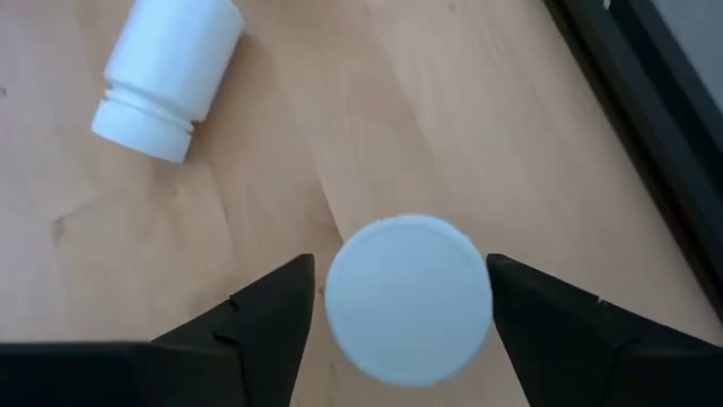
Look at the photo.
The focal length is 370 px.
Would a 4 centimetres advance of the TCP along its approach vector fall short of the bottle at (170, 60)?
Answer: yes
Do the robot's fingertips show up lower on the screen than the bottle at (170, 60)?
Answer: yes
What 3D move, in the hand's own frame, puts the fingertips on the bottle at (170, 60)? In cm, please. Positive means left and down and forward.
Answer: 8.6, -5.9, 5.5
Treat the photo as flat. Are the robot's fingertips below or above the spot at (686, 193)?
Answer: below
